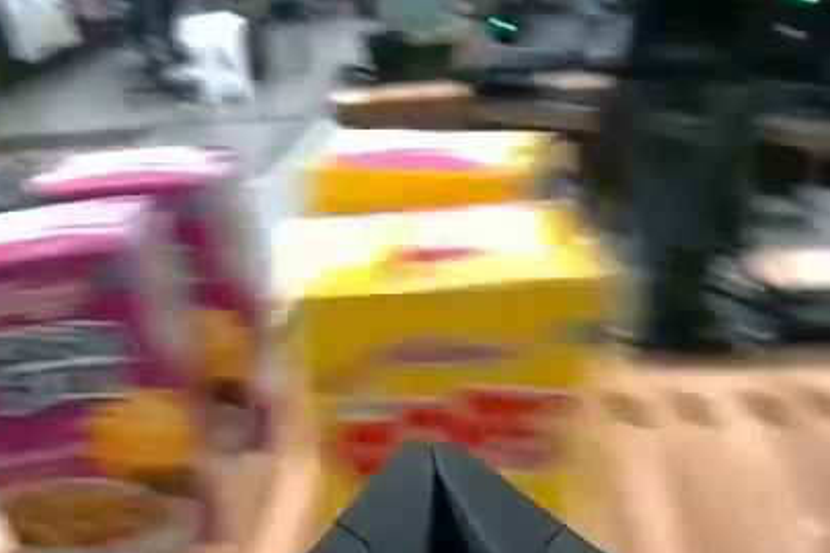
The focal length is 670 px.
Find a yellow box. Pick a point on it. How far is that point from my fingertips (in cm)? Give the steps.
Where the fingertips would meet: at (435, 474), depth ~ 11.0 cm
Yellow box: at (444, 327), depth ~ 14.6 cm
Forward = object depth - fingertip depth = 14.6 - 11.0 = 3.6 cm
Right of the fingertips ~ 0.5 cm
Down from the fingertips ~ -2.6 cm
Distance = sqrt(forward**2 + right**2 + down**2) = sqrt(3.6**2 + 0.5**2 + (-2.6)**2) = 4.5 cm
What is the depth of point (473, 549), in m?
0.075
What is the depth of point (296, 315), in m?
0.144
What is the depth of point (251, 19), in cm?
535.2
